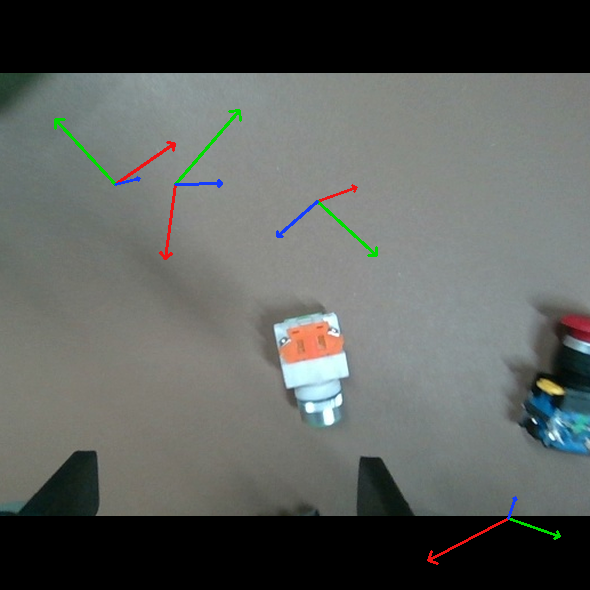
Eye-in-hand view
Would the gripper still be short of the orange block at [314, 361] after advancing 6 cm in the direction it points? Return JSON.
{"answer": true}
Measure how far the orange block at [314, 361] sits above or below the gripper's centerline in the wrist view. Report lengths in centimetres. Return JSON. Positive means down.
{"down_cm": -2.9}
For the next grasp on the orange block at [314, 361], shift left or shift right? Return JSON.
{"answer": "right"}
